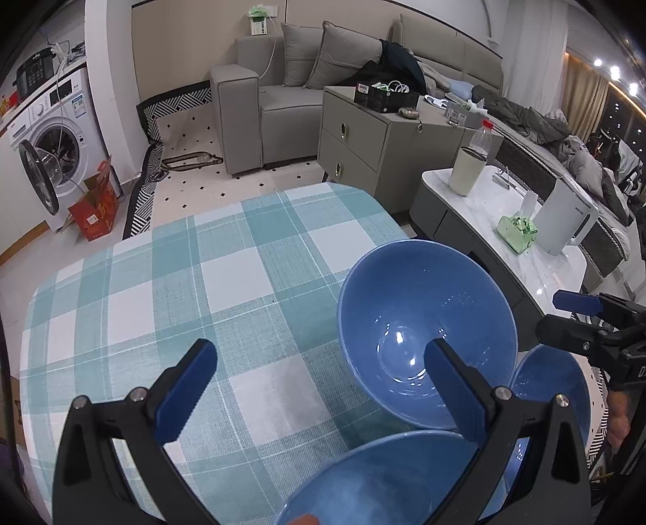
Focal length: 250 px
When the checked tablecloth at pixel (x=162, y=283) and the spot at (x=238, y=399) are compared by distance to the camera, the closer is the spot at (x=238, y=399).
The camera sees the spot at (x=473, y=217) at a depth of fifty-six centimetres.
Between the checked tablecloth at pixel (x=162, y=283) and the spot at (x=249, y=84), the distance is ninety-five centimetres.
